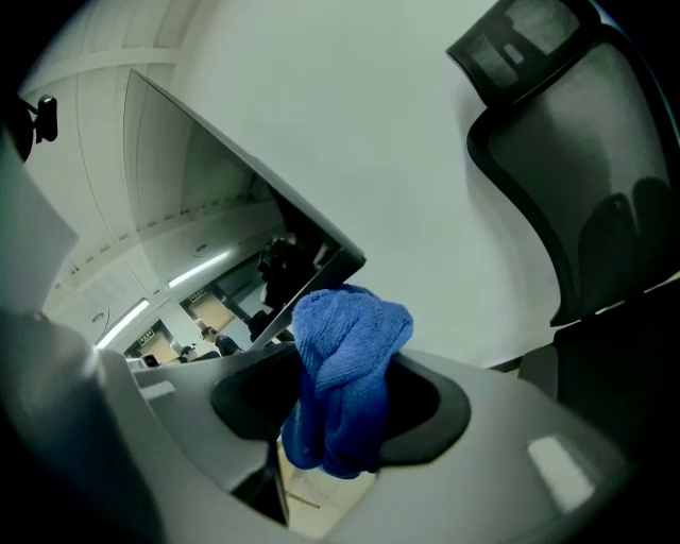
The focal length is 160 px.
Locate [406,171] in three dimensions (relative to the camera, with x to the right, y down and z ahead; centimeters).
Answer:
(16.5, -24.8, 36.4)

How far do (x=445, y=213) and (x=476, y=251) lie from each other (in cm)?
14.9

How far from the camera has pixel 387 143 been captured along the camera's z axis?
0.35 meters

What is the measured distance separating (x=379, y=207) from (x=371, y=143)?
0.579ft

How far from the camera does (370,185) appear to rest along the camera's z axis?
16.53 inches

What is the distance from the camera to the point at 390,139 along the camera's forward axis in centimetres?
33.7

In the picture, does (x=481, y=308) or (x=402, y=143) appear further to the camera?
(x=481, y=308)

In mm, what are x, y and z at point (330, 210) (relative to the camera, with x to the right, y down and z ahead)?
(-38, -186, 510)

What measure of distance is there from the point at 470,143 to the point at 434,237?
0.836 feet

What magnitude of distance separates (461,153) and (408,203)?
18.8cm

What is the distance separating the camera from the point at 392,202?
42.1cm

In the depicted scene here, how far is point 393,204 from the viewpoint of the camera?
42.2 cm

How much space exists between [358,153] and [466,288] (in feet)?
1.74

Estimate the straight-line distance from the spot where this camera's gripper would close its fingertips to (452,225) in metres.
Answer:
0.45

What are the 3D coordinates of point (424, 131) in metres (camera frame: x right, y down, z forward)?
(0.198, -0.331, 0.295)

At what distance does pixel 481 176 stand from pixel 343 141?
1.221ft

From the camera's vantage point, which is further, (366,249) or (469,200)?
(366,249)

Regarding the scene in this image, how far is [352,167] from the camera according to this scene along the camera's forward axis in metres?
0.41

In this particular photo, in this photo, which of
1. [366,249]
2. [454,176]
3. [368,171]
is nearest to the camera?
[454,176]

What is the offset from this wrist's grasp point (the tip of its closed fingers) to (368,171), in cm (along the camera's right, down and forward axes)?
(7.7, -31.7, 29.5)

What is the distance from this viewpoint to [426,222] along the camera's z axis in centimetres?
41.0

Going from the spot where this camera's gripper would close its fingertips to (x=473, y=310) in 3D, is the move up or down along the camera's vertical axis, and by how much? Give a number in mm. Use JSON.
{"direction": "down", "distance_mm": 102}

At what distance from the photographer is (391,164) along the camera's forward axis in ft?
1.21

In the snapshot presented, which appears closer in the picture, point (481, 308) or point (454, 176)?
point (454, 176)

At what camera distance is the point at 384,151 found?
359 mm

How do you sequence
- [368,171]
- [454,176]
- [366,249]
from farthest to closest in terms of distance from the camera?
[366,249]
[368,171]
[454,176]
